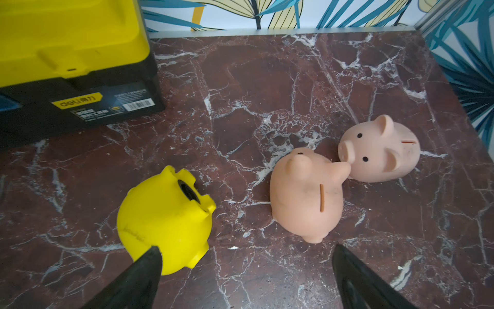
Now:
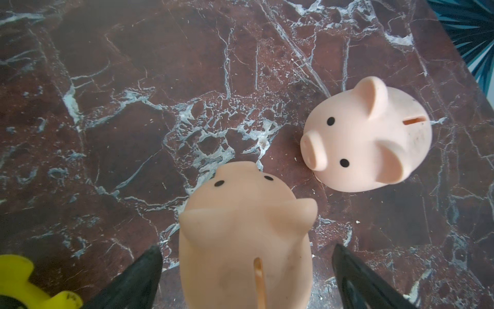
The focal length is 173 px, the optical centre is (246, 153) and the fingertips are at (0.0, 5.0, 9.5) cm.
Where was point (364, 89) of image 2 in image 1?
[380, 120]
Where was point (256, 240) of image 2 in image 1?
[320, 177]
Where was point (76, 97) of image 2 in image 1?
[210, 100]
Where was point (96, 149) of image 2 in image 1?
[218, 130]
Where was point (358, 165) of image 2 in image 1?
[373, 160]
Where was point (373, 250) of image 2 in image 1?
[379, 231]
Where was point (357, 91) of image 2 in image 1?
[376, 121]
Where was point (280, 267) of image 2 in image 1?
[331, 190]
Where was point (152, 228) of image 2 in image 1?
[244, 180]
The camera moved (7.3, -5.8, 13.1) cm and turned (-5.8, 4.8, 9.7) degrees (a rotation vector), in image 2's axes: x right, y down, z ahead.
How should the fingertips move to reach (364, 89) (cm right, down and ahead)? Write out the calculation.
Match in image 1: (380, 120)
Lens distortion: small, but non-square pixels can throw off triangulation
Depth ≈ 14.3 cm
Right of the camera ≈ 9.8 cm
Down from the camera ≈ -5.0 cm
From the fingertips = (right, down, depth) - fingertips = (9.8, -5.0, 14.3) - (0.0, 5.0, 9.5) = (9.8, -10.0, 4.8) cm
Between the fingers? no
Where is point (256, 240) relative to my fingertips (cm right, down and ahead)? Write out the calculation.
Match in image 1: (320, 177)
Lens distortion: small
With the camera's turn undone = (320, 177) rotated by (5.8, -4.8, -9.7) degrees = (305, 148)
Shift in y = 148 - 240 = -92 px
Pixels from centre = 148 - 153 = -5 px
Depth = (focal length · move down - pixels from centre · move ahead) / shift = (173 · (-5.8) - (-5) · 13.1) / (-92) = (-1003.4 - (-65.5)) / (-92) = -937.9 / (-92) = 10.2 cm
Right of the camera ≈ 0.6 cm
Down from the camera ≈ 4.8 cm
From the fingertips = (right, down, depth) - fingertips = (0.6, 4.8, 10.2) - (0.0, 5.0, 9.5) = (0.6, -0.2, 0.7) cm
Between the fingers? maybe
